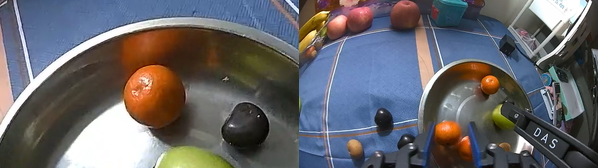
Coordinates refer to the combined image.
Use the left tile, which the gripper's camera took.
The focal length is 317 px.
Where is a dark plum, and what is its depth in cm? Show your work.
Position in the image: (245, 124)
Edges: (236, 147), (257, 105)
Apparent span = sqrt((257 - 236)**2 + (147 - 105)**2) = 47 px
Real span ~ 2.6 cm
Depth = focal length * real span / apparent span = 317 * 2.6 / 47 = 17.5 cm
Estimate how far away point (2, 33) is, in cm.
26.1
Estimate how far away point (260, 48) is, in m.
0.177
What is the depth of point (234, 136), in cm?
17.3
